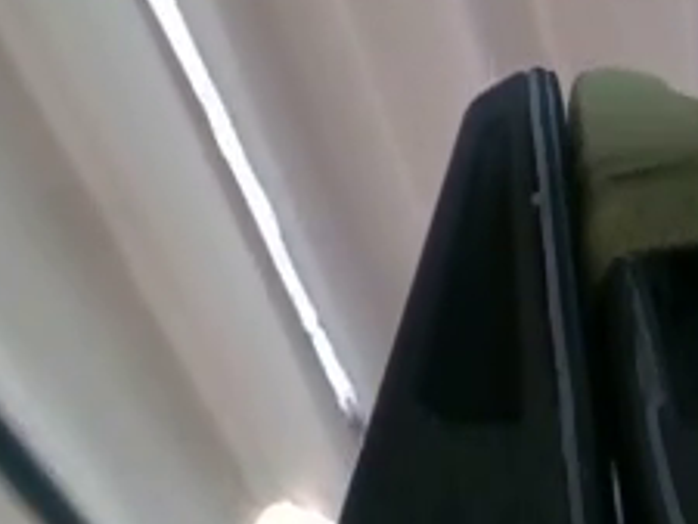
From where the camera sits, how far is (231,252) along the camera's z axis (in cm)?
90.2

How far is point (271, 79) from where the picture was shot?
0.794 metres

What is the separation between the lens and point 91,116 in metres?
0.793

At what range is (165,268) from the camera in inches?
35.26

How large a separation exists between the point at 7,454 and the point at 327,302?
0.415 meters

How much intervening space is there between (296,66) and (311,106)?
3.9 centimetres

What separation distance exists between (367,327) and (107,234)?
25.5 centimetres

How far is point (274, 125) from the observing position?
824 millimetres

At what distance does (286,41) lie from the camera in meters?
0.773

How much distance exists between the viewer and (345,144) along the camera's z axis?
2.743ft

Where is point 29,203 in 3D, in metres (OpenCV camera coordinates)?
(-0.249, -0.049, 0.838)

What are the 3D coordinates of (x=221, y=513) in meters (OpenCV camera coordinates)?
(-0.130, 0.260, 1.122)

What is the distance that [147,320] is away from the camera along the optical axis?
3.057ft

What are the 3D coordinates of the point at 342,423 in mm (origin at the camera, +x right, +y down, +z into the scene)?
(-4, 161, 1062)

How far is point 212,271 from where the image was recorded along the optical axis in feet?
2.984
